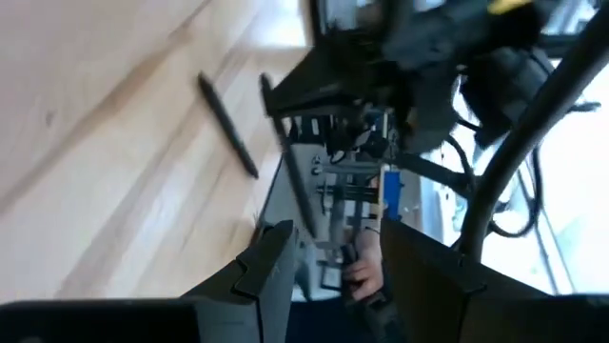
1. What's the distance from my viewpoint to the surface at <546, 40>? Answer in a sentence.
Seen from the camera, the surface at <546, 40> lies at a depth of 23.7 centimetres.
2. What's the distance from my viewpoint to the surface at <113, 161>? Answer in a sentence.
Seen from the camera, the surface at <113, 161> lies at a depth of 16.6 centimetres.
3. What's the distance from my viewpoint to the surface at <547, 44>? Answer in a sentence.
Seen from the camera, the surface at <547, 44> lies at a depth of 23.8 centimetres.
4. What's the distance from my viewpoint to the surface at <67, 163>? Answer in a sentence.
Seen from the camera, the surface at <67, 163> lies at a depth of 14.0 centimetres.
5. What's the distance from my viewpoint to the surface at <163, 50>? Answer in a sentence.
Seen from the camera, the surface at <163, 50> lies at a depth of 19.8 centimetres.
